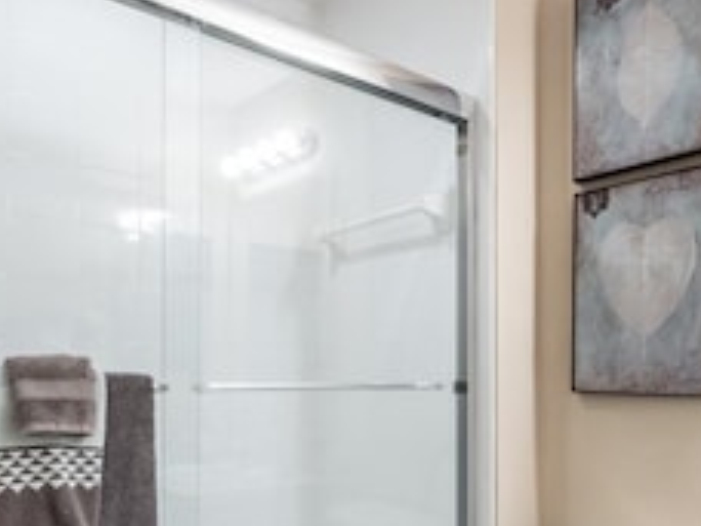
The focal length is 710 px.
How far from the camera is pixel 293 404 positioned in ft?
6.36

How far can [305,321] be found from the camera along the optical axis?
2.00 meters

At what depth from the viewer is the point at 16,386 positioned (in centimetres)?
114

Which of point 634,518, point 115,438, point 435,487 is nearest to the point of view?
point 115,438

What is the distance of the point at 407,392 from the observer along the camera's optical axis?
1.85 meters

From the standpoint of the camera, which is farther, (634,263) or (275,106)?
(275,106)

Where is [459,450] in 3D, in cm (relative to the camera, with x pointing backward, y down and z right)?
(-175, 49, 29)

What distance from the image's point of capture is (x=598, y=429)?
162 centimetres

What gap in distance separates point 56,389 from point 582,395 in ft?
3.75

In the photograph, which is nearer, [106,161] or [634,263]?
[634,263]

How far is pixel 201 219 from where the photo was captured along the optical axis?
1.89 m

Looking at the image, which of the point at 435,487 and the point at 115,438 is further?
the point at 435,487

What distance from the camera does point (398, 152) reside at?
193cm

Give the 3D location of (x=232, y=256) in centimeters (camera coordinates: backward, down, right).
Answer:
(-194, 0, -29)

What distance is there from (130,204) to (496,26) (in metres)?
1.00

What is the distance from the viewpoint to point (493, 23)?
1836 millimetres

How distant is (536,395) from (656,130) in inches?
27.6

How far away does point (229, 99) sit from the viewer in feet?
5.70

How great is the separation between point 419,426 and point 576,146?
0.81m

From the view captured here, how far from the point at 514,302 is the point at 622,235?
318 mm

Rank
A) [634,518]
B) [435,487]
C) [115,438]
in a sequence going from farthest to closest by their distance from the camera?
[435,487] → [634,518] → [115,438]

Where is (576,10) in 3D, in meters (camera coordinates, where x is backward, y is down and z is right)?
(-1.80, -0.61, 0.58)

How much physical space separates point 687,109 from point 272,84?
3.05ft
